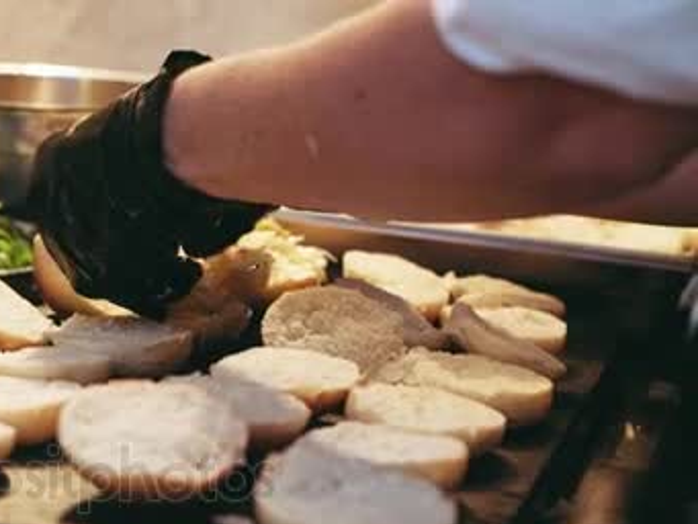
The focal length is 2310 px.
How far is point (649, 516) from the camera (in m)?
1.36
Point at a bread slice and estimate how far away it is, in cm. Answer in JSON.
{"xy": [351, 510], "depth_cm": 116.9}
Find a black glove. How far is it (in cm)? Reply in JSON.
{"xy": [129, 203], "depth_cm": 142.6}
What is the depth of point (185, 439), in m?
1.23
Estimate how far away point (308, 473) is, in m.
1.20
